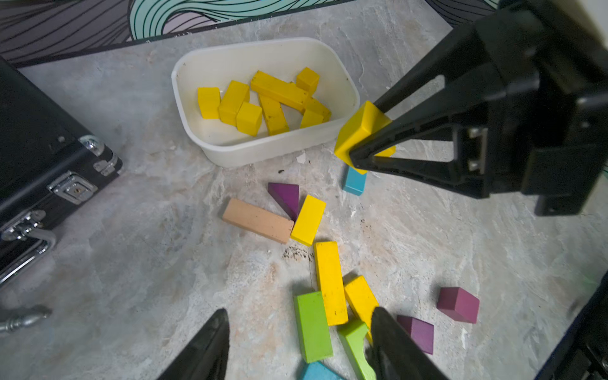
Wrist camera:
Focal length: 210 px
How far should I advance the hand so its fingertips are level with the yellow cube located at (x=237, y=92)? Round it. Roughly 29 centimeters.
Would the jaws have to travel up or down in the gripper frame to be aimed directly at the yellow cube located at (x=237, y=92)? Up.
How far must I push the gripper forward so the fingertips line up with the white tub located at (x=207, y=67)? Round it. Roughly 30 centimeters.
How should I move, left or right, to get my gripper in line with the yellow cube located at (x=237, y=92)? Left.
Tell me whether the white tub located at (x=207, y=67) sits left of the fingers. Yes.
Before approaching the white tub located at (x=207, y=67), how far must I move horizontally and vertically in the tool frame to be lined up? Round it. 14 centimeters to the left / 10 centimeters up.
